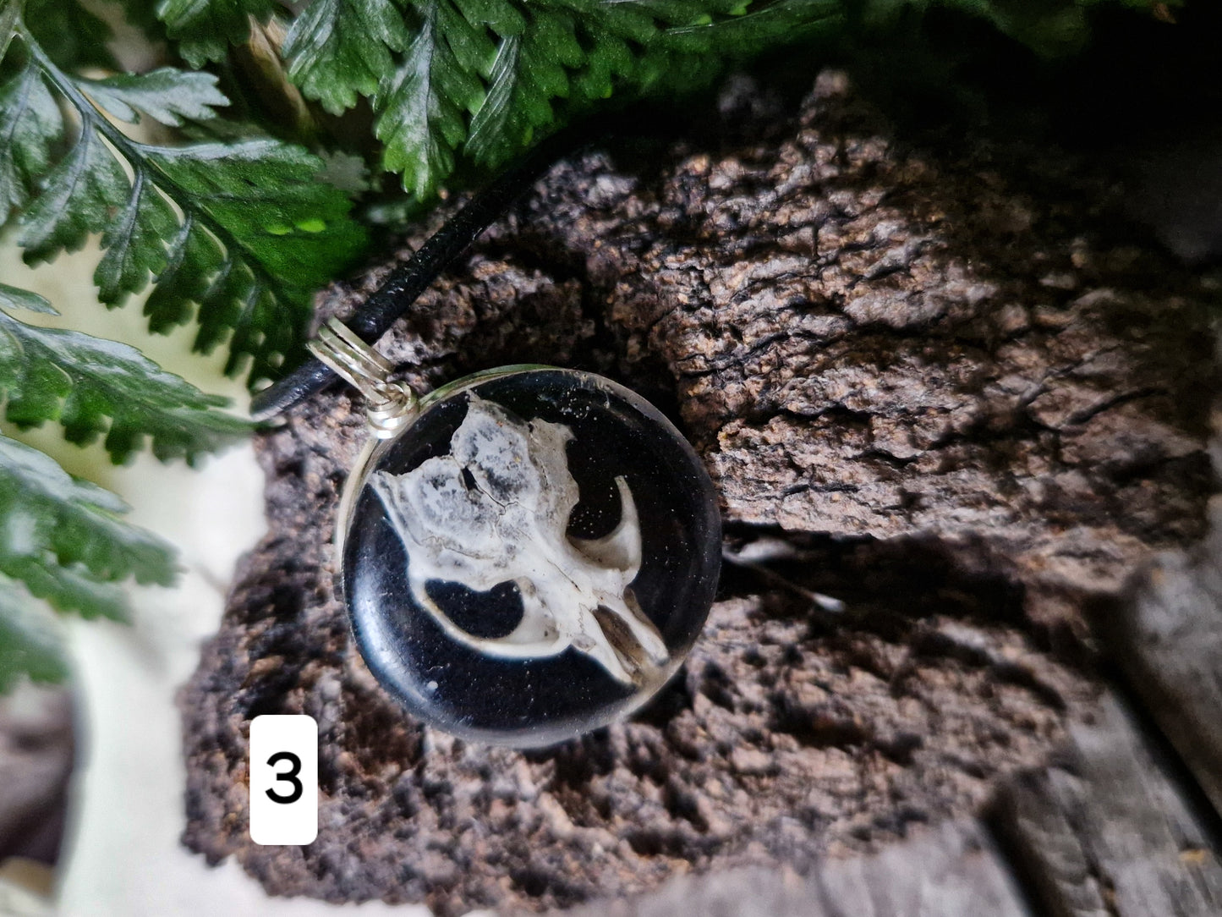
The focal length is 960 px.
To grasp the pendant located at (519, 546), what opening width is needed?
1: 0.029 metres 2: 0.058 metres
1
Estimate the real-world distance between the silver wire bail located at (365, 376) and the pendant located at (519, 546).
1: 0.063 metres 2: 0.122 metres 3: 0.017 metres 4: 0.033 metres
3
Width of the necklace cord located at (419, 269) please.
0.002 metres
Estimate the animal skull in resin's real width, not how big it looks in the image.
0.017 metres
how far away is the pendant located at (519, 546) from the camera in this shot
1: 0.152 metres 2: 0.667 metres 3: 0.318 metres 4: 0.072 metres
4
